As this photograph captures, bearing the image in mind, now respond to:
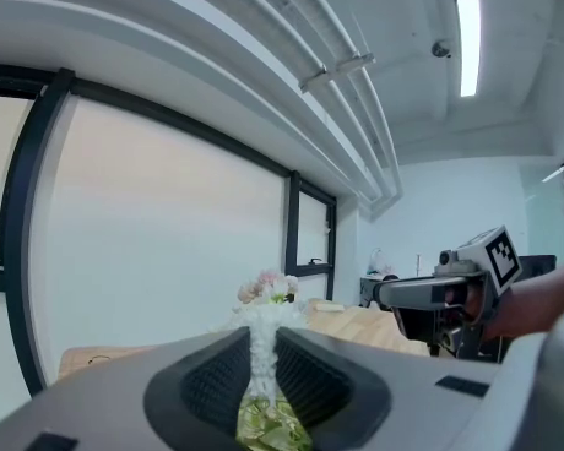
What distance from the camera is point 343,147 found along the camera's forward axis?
1.58 m

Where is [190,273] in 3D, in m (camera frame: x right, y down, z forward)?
(-0.504, 0.268, 0.927)

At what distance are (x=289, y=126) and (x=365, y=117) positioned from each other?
2026mm

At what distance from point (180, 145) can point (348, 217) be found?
6.219ft

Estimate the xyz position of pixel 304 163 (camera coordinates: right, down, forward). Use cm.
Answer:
(18.8, -50.3, 147.7)

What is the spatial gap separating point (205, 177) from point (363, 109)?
2.45 meters

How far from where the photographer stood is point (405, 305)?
0.575 feet

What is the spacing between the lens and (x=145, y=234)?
29.56 inches

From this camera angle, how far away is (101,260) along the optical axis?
22.87 inches

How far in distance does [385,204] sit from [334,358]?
3226mm

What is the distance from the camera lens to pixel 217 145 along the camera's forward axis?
3.601 ft

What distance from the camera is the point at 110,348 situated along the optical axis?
355 millimetres

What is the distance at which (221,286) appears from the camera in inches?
42.59

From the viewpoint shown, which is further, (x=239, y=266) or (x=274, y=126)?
(x=239, y=266)

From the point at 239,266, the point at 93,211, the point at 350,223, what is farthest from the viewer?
the point at 350,223

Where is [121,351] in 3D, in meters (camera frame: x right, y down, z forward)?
(-0.475, 0.381, 0.365)

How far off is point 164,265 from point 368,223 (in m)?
2.71

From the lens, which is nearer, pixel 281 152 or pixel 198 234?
pixel 198 234

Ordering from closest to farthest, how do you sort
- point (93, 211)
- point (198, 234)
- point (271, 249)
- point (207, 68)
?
1. point (93, 211)
2. point (207, 68)
3. point (198, 234)
4. point (271, 249)

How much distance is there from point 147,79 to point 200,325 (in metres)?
1.31

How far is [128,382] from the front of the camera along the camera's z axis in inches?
1.58

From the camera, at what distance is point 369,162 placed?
1.80m

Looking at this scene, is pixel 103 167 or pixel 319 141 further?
pixel 319 141
